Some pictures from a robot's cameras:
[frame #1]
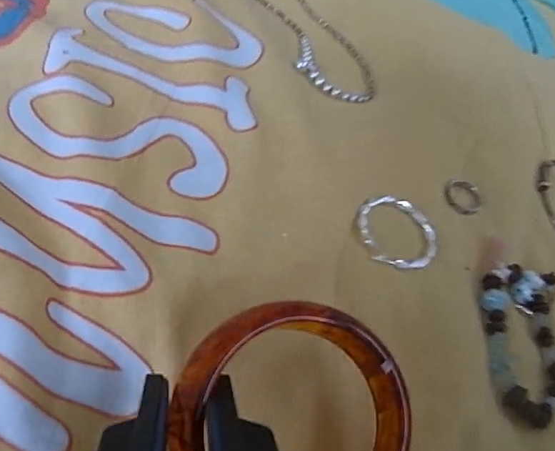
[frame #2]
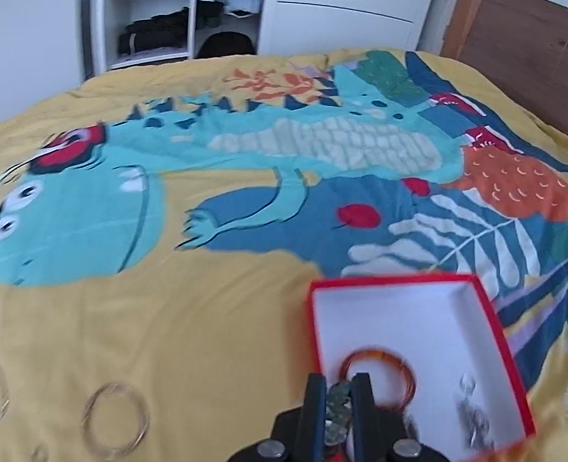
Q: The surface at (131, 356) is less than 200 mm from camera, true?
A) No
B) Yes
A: A)
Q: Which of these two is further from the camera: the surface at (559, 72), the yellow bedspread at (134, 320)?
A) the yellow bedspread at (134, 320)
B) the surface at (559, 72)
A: B)
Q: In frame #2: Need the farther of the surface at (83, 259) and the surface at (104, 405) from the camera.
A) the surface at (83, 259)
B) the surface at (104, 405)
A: A)
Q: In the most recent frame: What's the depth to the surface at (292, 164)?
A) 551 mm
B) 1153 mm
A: A)
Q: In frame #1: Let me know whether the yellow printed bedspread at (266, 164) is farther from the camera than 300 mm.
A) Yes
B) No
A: B)
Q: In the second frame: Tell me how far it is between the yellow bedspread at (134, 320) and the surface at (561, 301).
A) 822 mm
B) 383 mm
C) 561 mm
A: C)
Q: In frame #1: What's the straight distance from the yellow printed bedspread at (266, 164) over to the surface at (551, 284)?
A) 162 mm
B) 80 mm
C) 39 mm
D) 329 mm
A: A)
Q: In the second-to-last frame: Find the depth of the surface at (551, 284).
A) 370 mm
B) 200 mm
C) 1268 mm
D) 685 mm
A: B)
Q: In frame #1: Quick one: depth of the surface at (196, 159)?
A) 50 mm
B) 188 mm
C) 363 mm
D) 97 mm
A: B)
